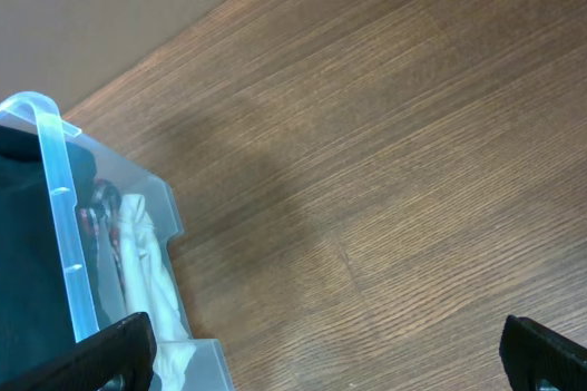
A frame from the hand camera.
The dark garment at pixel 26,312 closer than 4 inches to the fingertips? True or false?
false
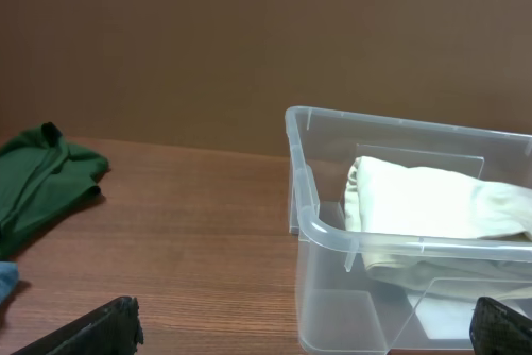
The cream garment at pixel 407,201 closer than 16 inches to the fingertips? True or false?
true
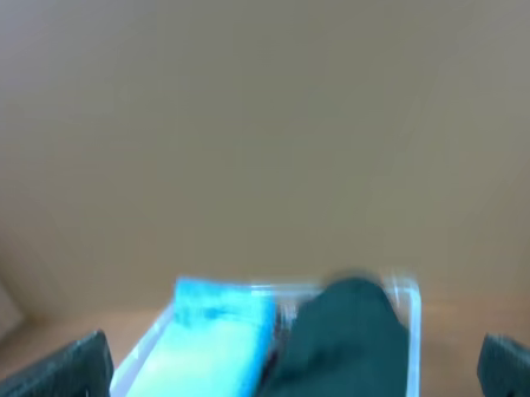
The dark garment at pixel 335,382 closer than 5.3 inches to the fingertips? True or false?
false
